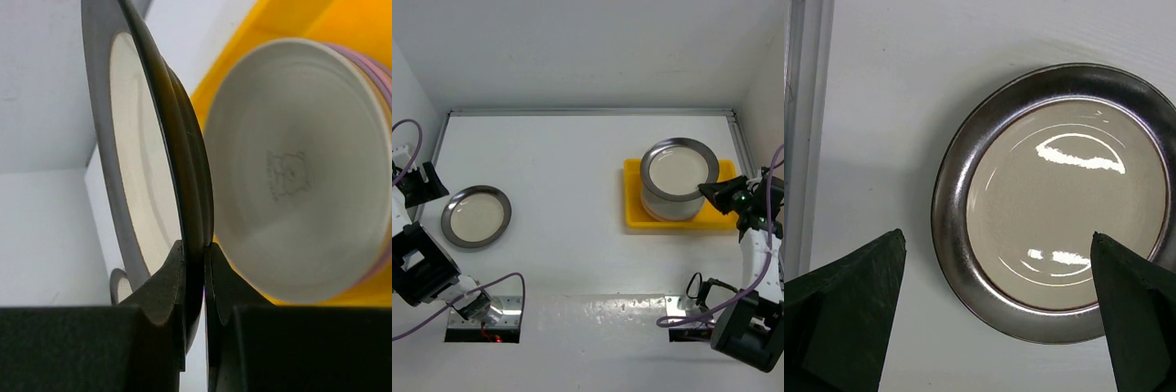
<question>Would the hand remain short of the rail at pixel (x=794, y=123) following a 6 centimeters forward move along its axis?</question>
<answer>Yes.</answer>
<question>does the gripper need to shift left to line up with the rail at pixel (x=794, y=123)</question>
<answer>Yes.</answer>
